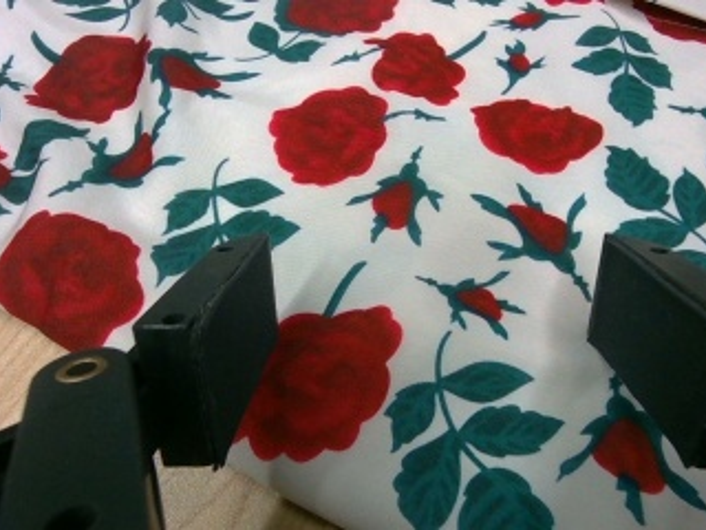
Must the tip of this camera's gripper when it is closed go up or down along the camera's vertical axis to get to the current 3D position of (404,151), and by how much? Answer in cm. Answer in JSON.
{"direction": "up", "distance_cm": 3.8}

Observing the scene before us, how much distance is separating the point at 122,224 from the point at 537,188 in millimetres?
124

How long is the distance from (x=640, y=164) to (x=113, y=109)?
172 mm

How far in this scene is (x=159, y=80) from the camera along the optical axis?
0.167m

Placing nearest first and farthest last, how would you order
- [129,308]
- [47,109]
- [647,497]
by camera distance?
[647,497], [129,308], [47,109]

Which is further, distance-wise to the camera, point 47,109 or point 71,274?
point 47,109

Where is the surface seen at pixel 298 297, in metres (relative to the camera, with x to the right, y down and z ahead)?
(-0.015, 0.009, 0.136)

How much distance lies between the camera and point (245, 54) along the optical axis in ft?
0.573

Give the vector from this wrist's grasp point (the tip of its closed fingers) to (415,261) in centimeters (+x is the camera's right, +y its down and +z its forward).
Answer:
(-0.2, -0.3, 2.5)

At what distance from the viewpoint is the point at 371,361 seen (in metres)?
0.125

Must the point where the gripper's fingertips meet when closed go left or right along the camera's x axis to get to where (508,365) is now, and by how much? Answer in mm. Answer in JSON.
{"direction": "right", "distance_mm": 20}

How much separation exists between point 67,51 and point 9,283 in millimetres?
90

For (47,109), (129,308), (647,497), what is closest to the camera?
(647,497)

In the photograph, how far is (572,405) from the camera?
116 millimetres

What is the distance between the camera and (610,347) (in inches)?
3.67

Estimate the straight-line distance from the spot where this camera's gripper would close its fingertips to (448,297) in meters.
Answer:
0.022

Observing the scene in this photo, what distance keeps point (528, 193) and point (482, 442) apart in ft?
0.241

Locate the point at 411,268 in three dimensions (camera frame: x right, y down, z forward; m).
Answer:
(0.017, 0.001, 0.134)

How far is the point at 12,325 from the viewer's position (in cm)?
14.2

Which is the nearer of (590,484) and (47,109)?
(590,484)

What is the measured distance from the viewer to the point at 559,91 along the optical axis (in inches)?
6.03

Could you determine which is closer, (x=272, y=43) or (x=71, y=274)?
(x=71, y=274)

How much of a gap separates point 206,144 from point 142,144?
0.021 meters

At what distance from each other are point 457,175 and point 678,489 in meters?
0.100

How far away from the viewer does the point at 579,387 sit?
0.118 meters

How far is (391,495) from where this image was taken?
0.367ft

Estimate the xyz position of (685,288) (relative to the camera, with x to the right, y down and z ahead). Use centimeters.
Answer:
(5.4, 0.4, 7.2)
